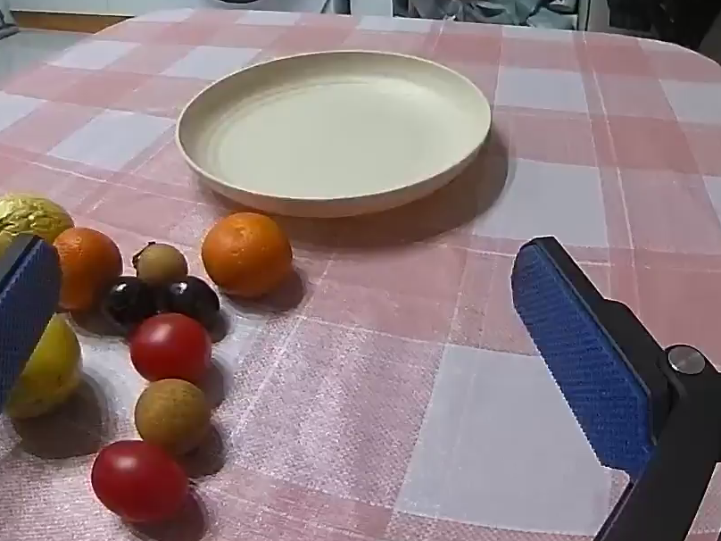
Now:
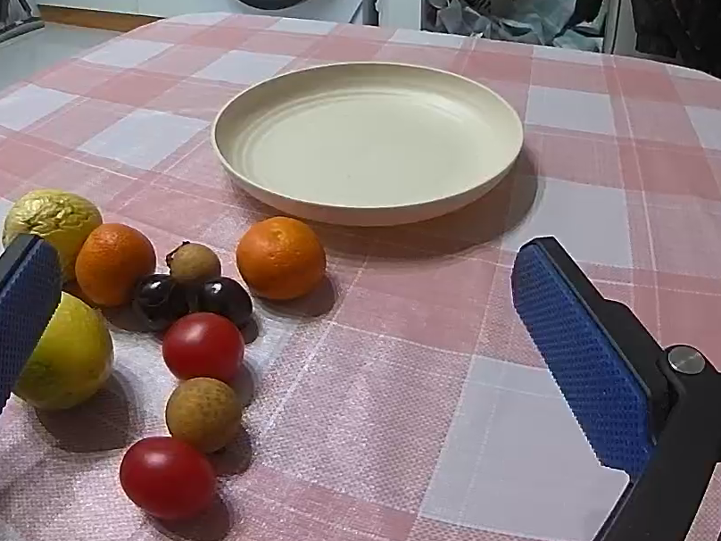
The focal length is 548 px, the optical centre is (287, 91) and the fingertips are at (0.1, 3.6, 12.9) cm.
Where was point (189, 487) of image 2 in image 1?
[161, 490]
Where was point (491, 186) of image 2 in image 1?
[460, 169]
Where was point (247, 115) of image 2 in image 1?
[212, 111]
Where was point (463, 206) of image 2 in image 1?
[432, 192]
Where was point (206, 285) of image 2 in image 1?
[172, 285]
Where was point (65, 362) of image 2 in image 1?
[36, 369]
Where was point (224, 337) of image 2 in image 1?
[191, 337]
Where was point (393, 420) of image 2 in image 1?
[366, 414]
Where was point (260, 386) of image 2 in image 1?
[230, 384]
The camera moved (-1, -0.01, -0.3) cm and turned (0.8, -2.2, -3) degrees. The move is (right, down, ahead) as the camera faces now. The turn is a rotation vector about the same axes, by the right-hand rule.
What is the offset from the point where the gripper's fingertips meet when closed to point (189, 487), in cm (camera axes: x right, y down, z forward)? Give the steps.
Match in image 1: (161, 490)
Lens distortion: too large to triangulate
Depth by eye ≈ 12.9 cm
Right of the camera ≈ -2.9 cm
Down from the camera ≈ 11.7 cm
Offset = (right, down, depth) - fingertips = (-2.9, 11.7, 12.9) - (0.1, 3.6, 12.9) = (-3.0, 8.1, 0.0) cm
Would closing now pinch that exact spot? no
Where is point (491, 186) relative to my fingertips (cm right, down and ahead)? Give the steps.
Match in image 1: (460, 169)
Lens distortion: too large to triangulate
Depth by eye ≈ 26.5 cm
Right of the camera ≈ 10.4 cm
Down from the camera ≈ 4.8 cm
Offset = (right, down, depth) - fingertips = (10.4, 4.8, 26.5) - (0.1, 3.6, 12.9) = (10.3, 1.2, 13.6) cm
Would closing now pinch that exact spot? no
